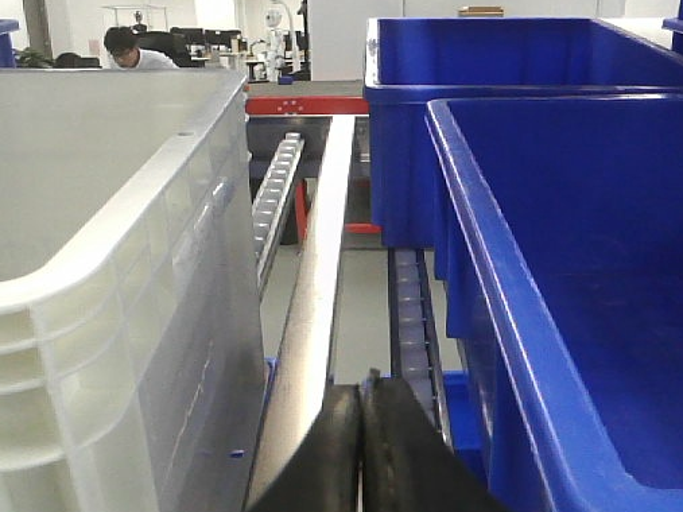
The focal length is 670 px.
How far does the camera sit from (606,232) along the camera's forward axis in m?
0.607

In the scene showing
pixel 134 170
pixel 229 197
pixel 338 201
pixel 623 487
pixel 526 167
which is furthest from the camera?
pixel 338 201

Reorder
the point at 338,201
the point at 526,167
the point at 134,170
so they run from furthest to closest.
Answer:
the point at 338,201 → the point at 526,167 → the point at 134,170

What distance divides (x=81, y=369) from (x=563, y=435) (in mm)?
132

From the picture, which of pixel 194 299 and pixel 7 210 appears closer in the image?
pixel 194 299

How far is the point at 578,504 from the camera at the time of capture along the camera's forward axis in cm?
16.4

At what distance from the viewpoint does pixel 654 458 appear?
406mm

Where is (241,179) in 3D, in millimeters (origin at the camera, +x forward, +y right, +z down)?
(396, -58, -45)

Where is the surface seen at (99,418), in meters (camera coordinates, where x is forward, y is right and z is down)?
(0.201, -0.071, 0.047)

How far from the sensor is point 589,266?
2.041ft

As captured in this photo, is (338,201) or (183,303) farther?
(338,201)

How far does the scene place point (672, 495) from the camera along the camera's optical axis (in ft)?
0.538

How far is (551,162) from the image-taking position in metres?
0.578

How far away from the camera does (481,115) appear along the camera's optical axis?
56.3cm

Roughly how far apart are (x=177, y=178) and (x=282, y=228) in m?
0.547

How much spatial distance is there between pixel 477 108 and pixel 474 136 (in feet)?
0.079

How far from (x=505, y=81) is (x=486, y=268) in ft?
2.558

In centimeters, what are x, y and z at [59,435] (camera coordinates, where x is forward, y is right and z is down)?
(18.7, -7.6, 4.8)

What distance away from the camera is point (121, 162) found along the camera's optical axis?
16.65 inches

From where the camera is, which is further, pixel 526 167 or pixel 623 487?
pixel 526 167

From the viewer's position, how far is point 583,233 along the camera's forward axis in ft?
1.993

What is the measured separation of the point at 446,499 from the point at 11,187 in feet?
1.366

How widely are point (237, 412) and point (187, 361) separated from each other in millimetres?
141
